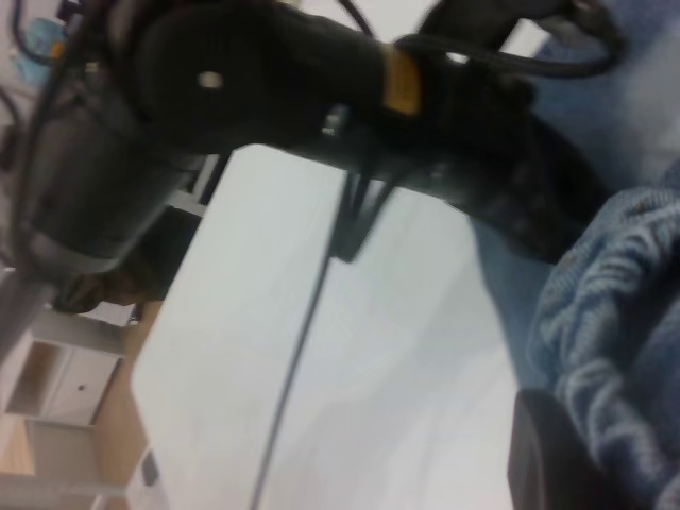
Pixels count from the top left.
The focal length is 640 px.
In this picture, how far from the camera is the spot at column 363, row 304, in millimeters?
Around 543 millimeters

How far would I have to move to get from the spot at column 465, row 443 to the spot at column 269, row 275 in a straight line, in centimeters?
Around 32.1 centimeters

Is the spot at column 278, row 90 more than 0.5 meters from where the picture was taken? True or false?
False

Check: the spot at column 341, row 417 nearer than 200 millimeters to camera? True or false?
False

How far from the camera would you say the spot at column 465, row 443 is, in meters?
Around 0.419 meters

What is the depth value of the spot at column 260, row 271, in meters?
Around 0.699 meters

